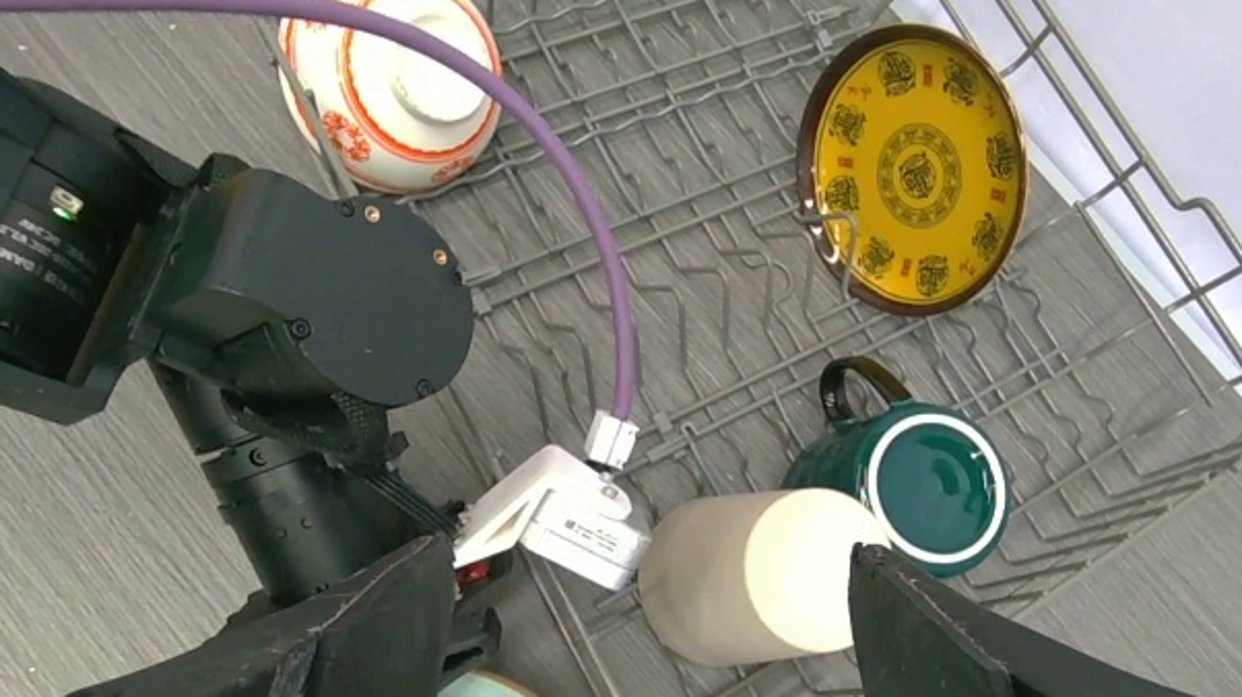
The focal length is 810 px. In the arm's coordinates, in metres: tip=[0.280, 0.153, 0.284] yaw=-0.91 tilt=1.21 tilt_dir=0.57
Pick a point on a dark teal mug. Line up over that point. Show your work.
Dark teal mug: pixel (919, 465)
Where the gripper would land: (531, 667)
Gap right in the picture ≈ 0.161 m
Gap up in the picture ≈ 0.085 m
Picture right, in the arm's axes = (cos(yaw), sin(yaw)) = (cos(-0.91), sin(-0.91)) = (0.614, -0.790)
Picture up, in the arm's axes = (-sin(yaw), cos(yaw)) = (0.790, 0.614)
Move = gap right × picture right + gap up × picture up = 0.161 × (0.614, -0.790) + 0.085 × (0.790, 0.614) = (0.166, -0.075) m
Goal = tip + move = (0.280, 0.153) + (0.166, -0.075) = (0.446, 0.078) m
Distance to move = √(0.166² + (-0.075)²) = 0.182 m
Already lined up (within 0.02 m)? 0.182 ≥ 0.02, so no
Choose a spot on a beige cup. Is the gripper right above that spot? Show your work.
Beige cup: pixel (745, 572)
Where the gripper would land: (531, 667)
Gap right in the picture ≈ 0.063 m
Gap up in the picture ≈ 0.024 m
Picture right, in the arm's axes = (cos(yaw), sin(yaw)) = (cos(-0.91), sin(-0.91)) = (0.614, -0.790)
Picture up, in the arm's axes = (-sin(yaw), cos(yaw)) = (0.790, 0.614)
Move = gap right × picture right + gap up × picture up = 0.063 × (0.614, -0.790) + 0.024 × (0.790, 0.614) = (0.058, -0.035) m
Goal = tip + move = (0.280, 0.153) + (0.058, -0.035) = (0.338, 0.118) m
Distance to move = √(0.058² + (-0.035)²) = 0.068 m
Lined up (within 0.02 m)? 0.068 ≥ 0.02, so no
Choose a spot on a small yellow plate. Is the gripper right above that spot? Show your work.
Small yellow plate: pixel (910, 139)
Where the gripper would land: (531, 667)
Gap right in the picture ≈ 0.179 m
Gap up in the picture ≈ 0.271 m
Picture right, in the arm's axes = (cos(yaw), sin(yaw)) = (cos(-0.91), sin(-0.91)) = (0.614, -0.790)
Picture up, in the arm's axes = (-sin(yaw), cos(yaw)) = (0.790, 0.614)
Move = gap right × picture right + gap up × picture up = 0.179 × (0.614, -0.790) + 0.271 × (0.790, 0.614) = (0.324, 0.025) m
Goal = tip + move = (0.280, 0.153) + (0.324, 0.025) = (0.604, 0.178) m
Distance to move = √(0.324² + 0.025²) = 0.325 m
Lined up (within 0.02 m)? 0.325 ≥ 0.02, so no
